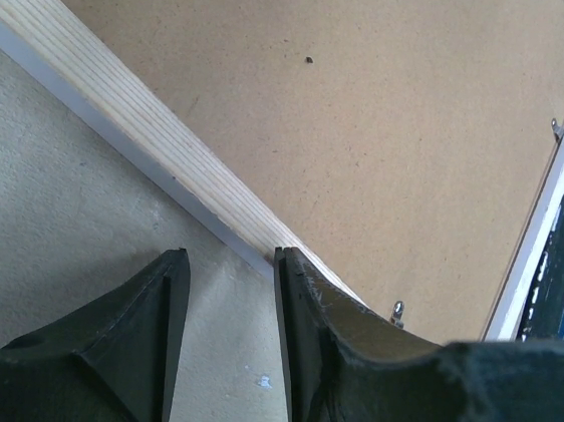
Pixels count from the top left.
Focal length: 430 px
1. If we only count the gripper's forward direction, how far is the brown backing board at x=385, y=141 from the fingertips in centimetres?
6.9
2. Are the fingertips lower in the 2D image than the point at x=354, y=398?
no
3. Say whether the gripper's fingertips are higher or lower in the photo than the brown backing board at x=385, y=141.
lower
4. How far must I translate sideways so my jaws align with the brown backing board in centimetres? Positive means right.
6.9
